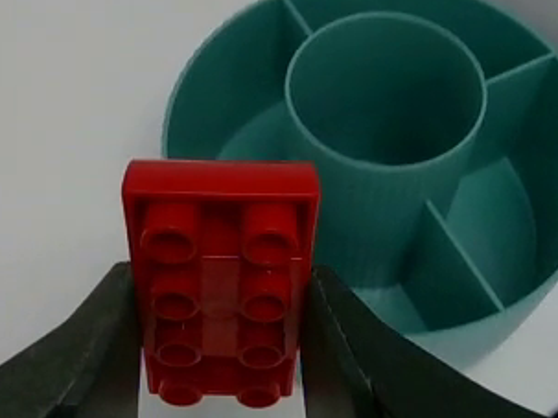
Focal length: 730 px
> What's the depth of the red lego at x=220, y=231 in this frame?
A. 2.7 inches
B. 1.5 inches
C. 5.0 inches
C
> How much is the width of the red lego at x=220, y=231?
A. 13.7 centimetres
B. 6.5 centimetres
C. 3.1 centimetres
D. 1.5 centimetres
C
